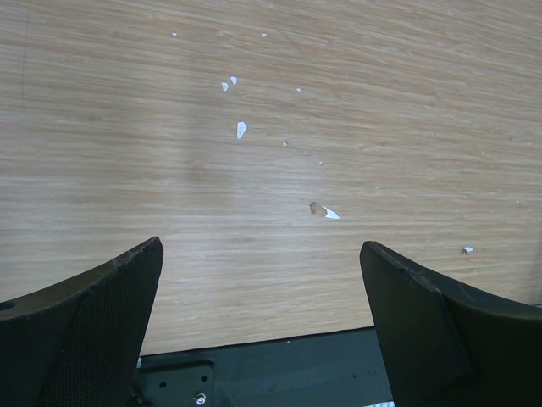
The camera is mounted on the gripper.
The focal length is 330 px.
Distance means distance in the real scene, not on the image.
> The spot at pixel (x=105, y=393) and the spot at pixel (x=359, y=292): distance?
0.341 meters
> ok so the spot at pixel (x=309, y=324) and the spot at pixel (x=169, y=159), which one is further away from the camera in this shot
the spot at pixel (x=309, y=324)
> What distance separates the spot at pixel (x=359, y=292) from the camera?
0.396 meters
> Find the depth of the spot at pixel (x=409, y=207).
0.400 meters
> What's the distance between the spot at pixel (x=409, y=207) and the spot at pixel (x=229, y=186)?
0.222 meters
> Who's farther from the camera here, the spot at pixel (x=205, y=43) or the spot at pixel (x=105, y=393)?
the spot at pixel (x=205, y=43)
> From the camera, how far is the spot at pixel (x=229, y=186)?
0.322 meters
